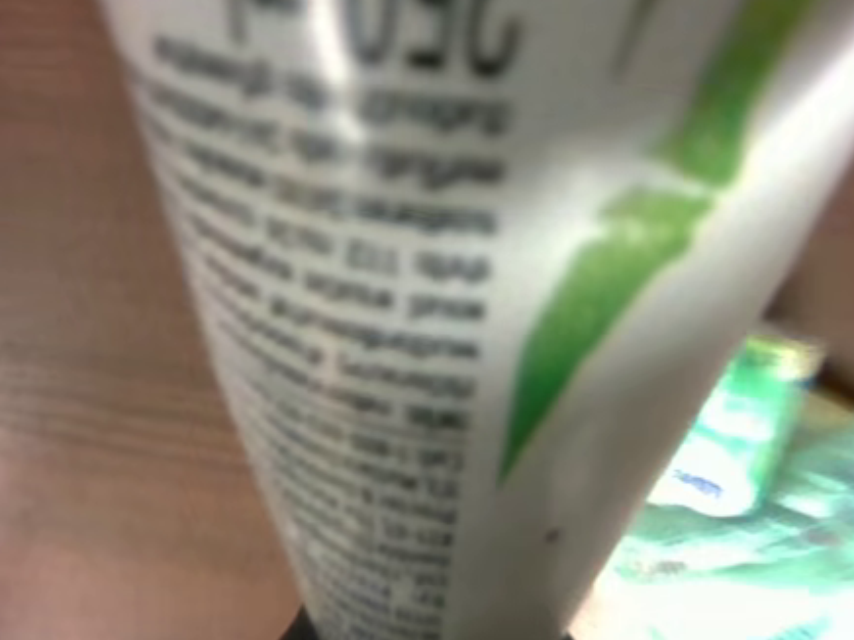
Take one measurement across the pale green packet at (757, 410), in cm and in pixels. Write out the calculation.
Real size ≈ 9.1 cm
Edges: (698, 510), (800, 339)
Size in the image = √((800 - 698)² + (510 - 339)²) = 199 px
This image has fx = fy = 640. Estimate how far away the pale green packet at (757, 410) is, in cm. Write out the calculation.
Depth = focal length × real size / size in the image = 640 × 9.1 / 199 = 29.3 cm
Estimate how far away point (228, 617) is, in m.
0.33
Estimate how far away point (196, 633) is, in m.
0.34
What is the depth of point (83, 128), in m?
0.28
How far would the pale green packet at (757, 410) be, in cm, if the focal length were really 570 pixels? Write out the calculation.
Depth = focal length × real size / size in the image = 570 × 9.1 / 199 = 26.1 cm
